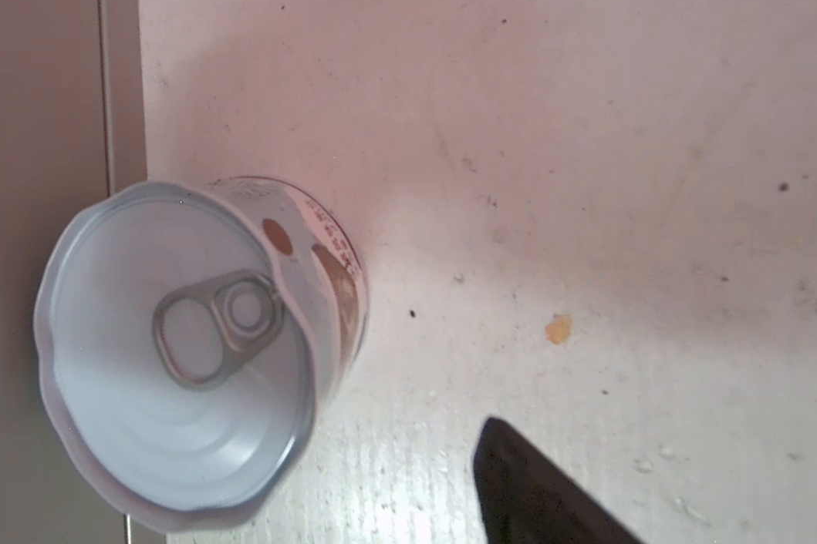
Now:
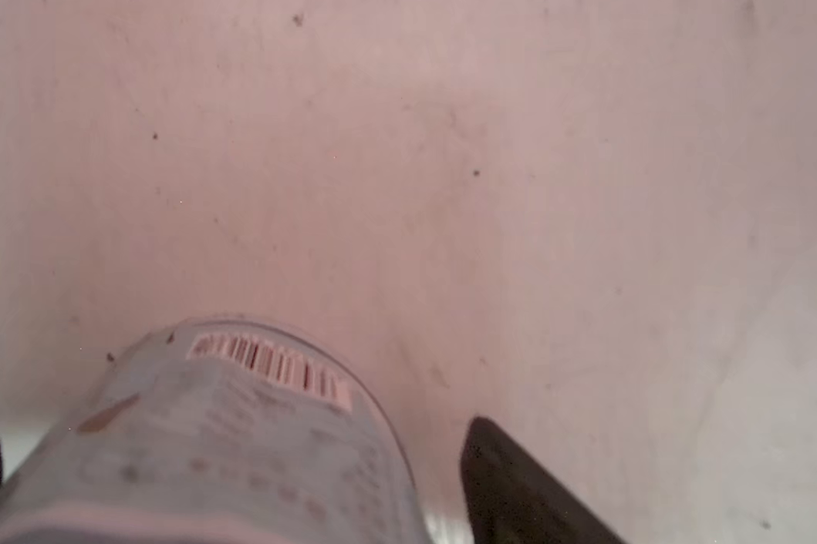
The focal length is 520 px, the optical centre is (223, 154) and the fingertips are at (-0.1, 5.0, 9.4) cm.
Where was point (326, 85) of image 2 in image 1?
out of view
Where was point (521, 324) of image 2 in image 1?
[532, 127]
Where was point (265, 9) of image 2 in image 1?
out of view
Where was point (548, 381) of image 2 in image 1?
[551, 167]
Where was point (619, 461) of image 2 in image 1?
[603, 226]
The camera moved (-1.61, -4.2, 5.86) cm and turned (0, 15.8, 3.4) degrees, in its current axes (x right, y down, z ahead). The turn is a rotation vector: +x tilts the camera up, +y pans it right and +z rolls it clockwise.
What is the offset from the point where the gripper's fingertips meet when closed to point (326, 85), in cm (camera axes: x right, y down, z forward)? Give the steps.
Match in image 1: out of view, so can't triangulate
Depth by eye ≈ 10.7 cm
Right of the camera = (x - centre x) · depth / focal length = (326 - 223) · 10.7 / 520 = 2.1 cm
Down from the camera = (y - centre y) · depth / focal length = (85 - 154) · 10.7 / 520 = -1.4 cm
From the fingertips = (right, down, depth) - fingertips = (2.1, -1.4, 10.7) - (-0.1, 5.0, 9.4) = (2.2, -6.4, 1.3) cm
If I closed now, would that point be between the fingertips? no
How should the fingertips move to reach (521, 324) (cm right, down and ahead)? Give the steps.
Match in image 1: (532, 127)
Lens distortion: small
Without the rotation = (532, 127) rotated by (0, -15.8, -3.4) degrees = (360, 118)
Parallax in y = 118 - 324 = -206 px
Pixels from centre = 118 - 154 = -36 px
Depth = (focal length · move down - pixels from centre · move ahead) / parallax = (520 · (-4.2) - (-36) · 5.86) / (-206) = (-2184 - (-210.96)) / (-206) = -1973.04 / (-206) = 9.6 cm
Right of the camera ≈ 5.5 cm
Down from the camera ≈ 2.9 cm
From the fingertips = (right, down, depth) - fingertips = (5.5, 2.9, 9.6) - (-0.1, 5.0, 9.4) = (5.6, -2.1, 0.2) cm
If I closed now, would that point be between the fingertips? no
